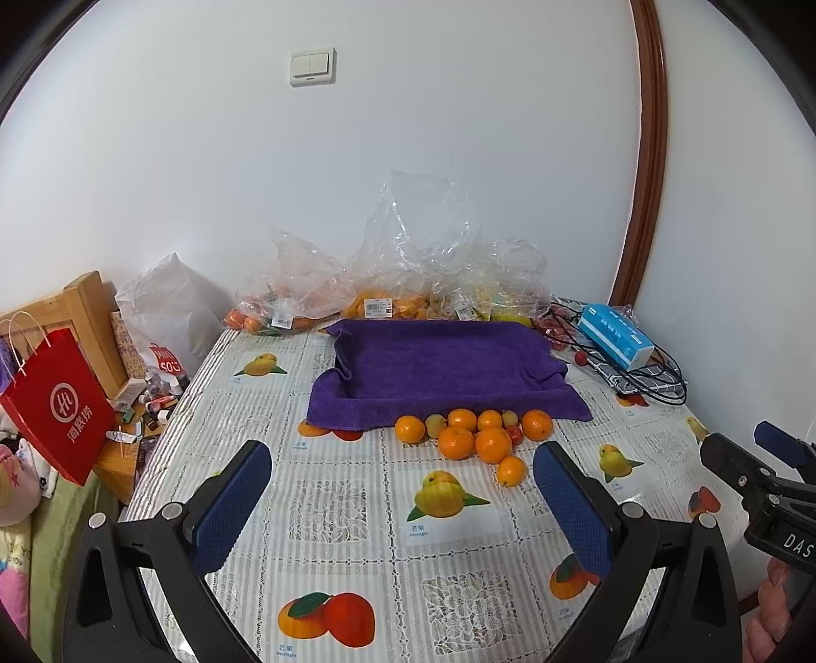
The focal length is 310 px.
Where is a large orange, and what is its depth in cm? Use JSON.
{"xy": [454, 442], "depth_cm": 33.4}
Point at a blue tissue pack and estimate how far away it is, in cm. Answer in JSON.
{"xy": [613, 332], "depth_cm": 50.5}
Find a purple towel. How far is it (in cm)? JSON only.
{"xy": [392, 369], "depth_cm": 47.7}
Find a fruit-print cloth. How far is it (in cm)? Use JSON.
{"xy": [460, 588], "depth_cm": 21.5}
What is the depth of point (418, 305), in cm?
60.3
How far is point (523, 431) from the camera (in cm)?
37.1
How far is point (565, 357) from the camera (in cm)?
53.1
